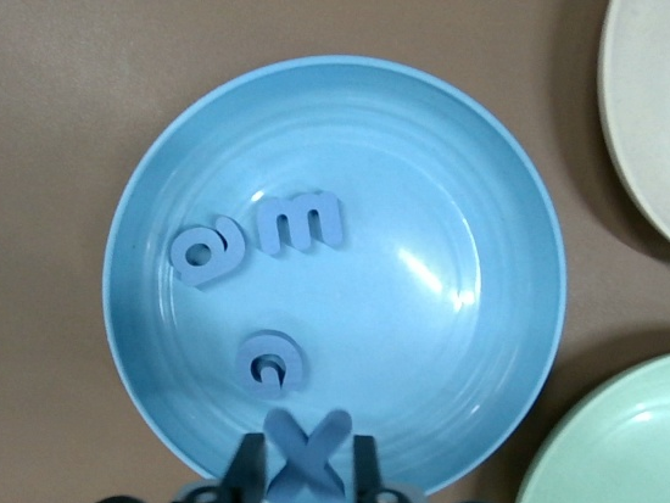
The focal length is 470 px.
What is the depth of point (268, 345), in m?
0.214
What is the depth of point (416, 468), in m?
0.219
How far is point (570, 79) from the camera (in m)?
0.218
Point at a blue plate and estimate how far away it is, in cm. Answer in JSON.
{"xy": [416, 317], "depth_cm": 22.3}
